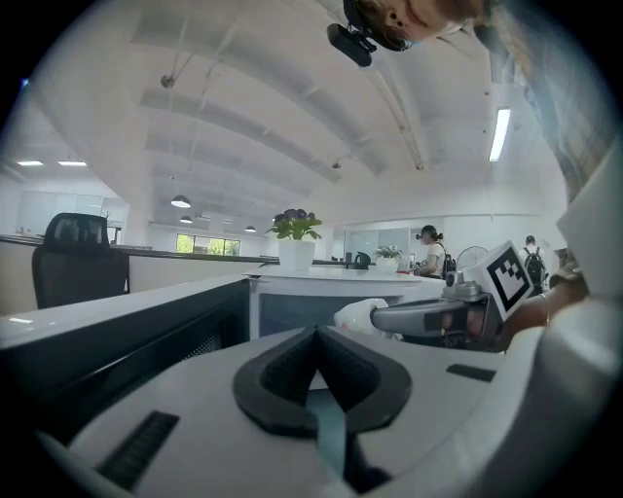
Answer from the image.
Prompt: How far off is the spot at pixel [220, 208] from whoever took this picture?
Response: That's 4.91 meters.

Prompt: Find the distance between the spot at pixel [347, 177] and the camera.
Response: That's 4.04 meters.

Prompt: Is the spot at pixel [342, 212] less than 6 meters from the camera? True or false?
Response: true

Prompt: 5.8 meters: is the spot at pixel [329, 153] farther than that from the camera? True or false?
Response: false

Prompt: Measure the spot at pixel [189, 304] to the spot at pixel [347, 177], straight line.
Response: ~4.65 meters

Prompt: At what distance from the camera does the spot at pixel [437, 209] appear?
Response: That's 2.68 meters.

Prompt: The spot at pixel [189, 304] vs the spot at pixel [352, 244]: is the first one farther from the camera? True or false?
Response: false

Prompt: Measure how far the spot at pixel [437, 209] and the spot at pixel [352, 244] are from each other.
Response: ~2.81 meters

